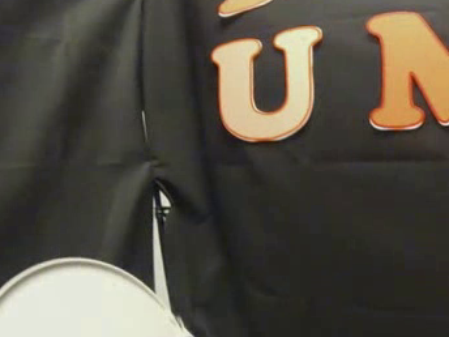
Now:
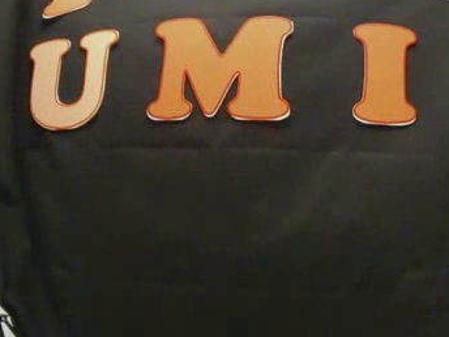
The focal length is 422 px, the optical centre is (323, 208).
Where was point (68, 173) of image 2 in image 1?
[271, 188]
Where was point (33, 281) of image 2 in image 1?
[224, 302]
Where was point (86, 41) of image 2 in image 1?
[281, 40]
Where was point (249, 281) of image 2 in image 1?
out of view
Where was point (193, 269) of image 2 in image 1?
[430, 297]
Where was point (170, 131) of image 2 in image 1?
[397, 141]
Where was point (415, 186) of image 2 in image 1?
out of view
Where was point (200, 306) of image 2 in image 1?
out of view
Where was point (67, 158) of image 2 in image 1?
[268, 172]
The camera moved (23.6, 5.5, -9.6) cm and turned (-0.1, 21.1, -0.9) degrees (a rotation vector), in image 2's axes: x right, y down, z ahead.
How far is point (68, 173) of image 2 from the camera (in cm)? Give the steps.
Same point in image 1: (271, 188)
Lens distortion: too large to triangulate
Estimated depth ≈ 107.9 cm
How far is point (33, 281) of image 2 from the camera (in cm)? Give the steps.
Same point in image 1: (224, 302)
Lens distortion: too large to triangulate
Estimated depth ≈ 122.1 cm
